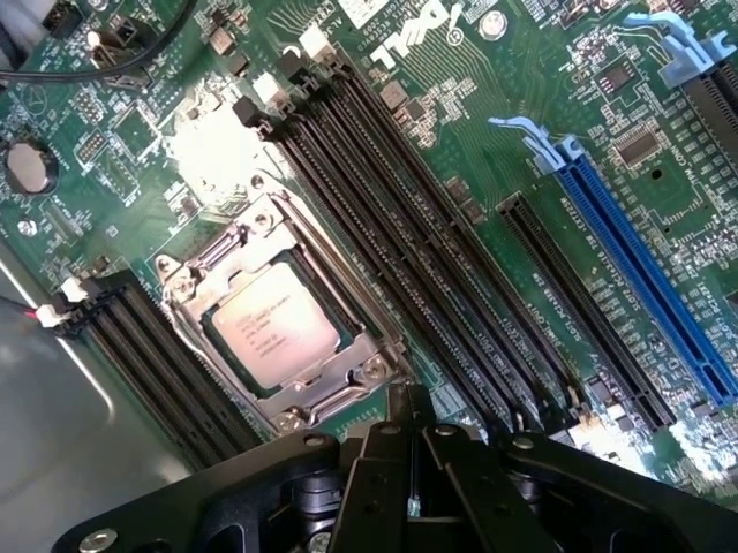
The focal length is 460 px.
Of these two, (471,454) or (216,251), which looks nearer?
(471,454)

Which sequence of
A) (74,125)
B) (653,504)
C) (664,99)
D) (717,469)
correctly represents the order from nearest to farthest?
(653,504), (664,99), (717,469), (74,125)

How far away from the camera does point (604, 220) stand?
5.26 inches

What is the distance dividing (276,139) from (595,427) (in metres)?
0.140

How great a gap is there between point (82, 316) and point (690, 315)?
8.81 inches

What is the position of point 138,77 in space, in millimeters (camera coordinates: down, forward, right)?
(-74, 163, -83)

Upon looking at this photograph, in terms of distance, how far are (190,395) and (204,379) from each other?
0.037 feet

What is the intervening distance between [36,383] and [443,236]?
0.175 meters

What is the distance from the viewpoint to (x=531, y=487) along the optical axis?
3.84 inches

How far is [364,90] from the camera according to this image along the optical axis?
14.5 cm

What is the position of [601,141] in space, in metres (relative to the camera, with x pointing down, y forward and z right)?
(-0.043, 0.137, 0.071)

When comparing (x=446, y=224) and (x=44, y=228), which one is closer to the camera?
(x=446, y=224)

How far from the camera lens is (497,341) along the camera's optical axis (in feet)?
0.512

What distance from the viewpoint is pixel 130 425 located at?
0.207 metres

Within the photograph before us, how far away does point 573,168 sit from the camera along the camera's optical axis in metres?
0.133

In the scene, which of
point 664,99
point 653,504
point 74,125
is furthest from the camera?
point 74,125

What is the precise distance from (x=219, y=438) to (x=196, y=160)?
0.120m

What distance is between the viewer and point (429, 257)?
0.154m

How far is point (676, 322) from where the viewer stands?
13.5 centimetres

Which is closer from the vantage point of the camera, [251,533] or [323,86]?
[251,533]

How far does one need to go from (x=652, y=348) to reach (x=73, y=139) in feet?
0.758

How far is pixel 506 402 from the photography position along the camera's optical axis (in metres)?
0.161

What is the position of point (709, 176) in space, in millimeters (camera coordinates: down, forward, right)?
(-31, 133, 101)
